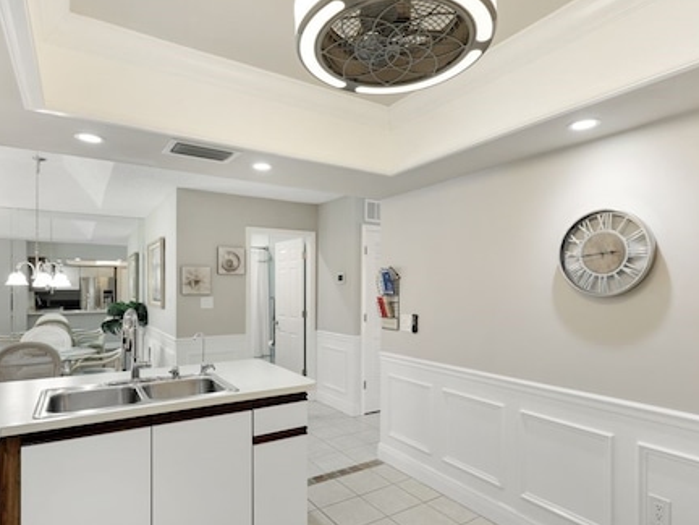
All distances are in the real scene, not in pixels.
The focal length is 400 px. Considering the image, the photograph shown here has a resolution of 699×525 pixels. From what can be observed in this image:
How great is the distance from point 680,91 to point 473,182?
1221mm

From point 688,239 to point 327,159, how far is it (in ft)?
6.15

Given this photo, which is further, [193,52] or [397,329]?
[397,329]

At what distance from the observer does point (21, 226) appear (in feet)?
22.6

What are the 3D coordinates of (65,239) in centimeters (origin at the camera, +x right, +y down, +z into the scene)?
(-610, -47, 862)

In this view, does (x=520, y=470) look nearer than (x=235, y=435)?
No

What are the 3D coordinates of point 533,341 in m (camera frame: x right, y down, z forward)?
(1.08, 0.47, 2.37)

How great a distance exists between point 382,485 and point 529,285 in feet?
5.92

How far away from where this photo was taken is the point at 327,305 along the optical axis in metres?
4.94

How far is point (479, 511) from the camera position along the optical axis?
8.37ft

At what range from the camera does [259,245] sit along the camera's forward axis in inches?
276

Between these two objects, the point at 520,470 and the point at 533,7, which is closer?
the point at 533,7

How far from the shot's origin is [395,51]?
53.8 inches

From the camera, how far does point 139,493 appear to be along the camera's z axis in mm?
1725

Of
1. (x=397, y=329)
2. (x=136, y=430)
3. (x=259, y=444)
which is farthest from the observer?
(x=397, y=329)

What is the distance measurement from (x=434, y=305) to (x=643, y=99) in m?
1.72

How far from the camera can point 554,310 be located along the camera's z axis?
228 cm

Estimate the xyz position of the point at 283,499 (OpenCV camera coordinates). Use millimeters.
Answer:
(-356, 1291, 2100)

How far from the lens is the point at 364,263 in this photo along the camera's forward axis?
4532 mm

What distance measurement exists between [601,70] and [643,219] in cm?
71

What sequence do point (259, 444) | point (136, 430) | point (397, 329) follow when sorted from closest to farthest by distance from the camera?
point (136, 430) < point (259, 444) < point (397, 329)

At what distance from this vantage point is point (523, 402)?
2.39 metres

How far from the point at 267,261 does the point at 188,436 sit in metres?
5.38
